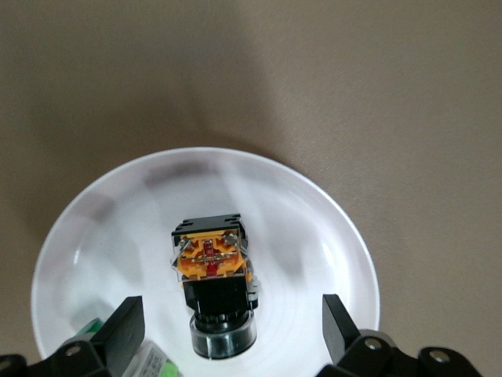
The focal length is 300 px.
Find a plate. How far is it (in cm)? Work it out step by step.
Pixel: (107, 251)
Opposite edges: (38, 262), (371, 262)
Span in the image = 371 - 38 = 333 px
True span ~ 16.8 cm
Distance = focal length * true span / span in the image = 300 * 16.8 / 333 = 15.1 cm
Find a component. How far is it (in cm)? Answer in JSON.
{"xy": [212, 263], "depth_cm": 14.0}
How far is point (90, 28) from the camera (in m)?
0.146
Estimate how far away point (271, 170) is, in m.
0.150
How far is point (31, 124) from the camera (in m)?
0.154
